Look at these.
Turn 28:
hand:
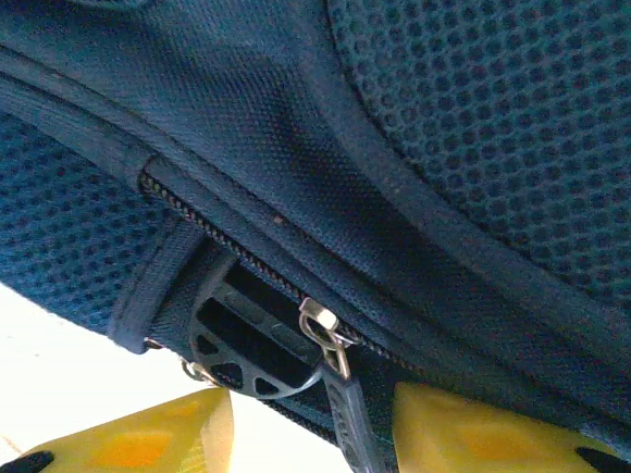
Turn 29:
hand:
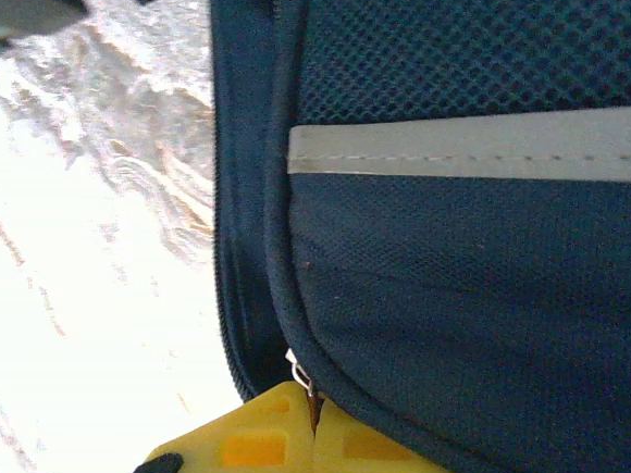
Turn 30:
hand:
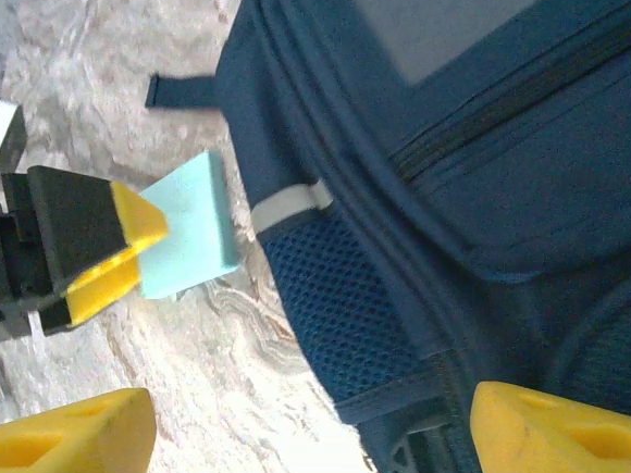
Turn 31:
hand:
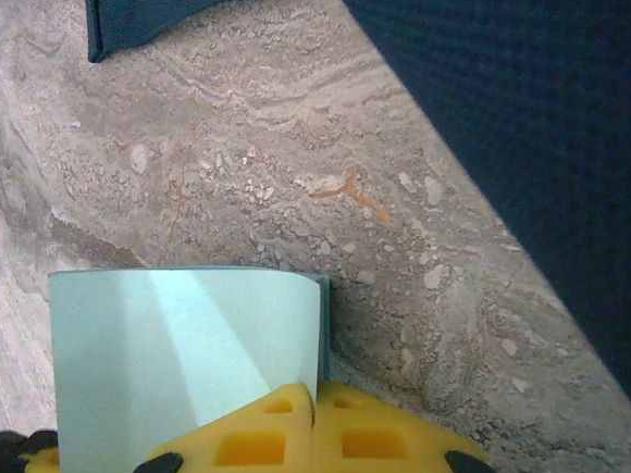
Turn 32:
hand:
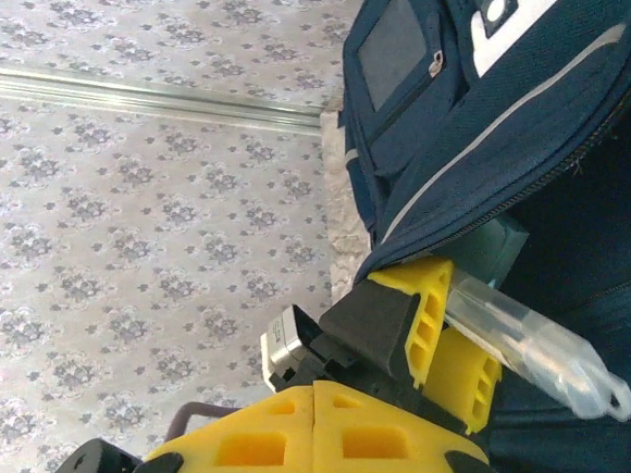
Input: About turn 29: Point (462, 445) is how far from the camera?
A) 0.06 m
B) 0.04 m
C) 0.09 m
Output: A
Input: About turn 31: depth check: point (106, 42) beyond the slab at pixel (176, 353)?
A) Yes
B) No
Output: A
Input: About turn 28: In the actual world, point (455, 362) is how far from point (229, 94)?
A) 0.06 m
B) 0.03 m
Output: A
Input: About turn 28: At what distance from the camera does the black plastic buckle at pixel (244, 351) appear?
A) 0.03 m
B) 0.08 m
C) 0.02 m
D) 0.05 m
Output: B
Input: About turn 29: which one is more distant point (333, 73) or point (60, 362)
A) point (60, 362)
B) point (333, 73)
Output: A
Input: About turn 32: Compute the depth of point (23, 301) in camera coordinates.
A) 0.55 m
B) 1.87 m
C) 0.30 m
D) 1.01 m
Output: A
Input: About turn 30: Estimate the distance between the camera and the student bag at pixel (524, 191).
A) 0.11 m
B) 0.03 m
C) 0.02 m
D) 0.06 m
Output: A
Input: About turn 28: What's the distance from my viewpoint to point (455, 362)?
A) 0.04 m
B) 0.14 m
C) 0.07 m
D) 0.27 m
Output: C
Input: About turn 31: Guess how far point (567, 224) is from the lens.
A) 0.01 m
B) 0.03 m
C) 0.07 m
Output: C
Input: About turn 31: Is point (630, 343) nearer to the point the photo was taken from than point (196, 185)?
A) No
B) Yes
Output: B
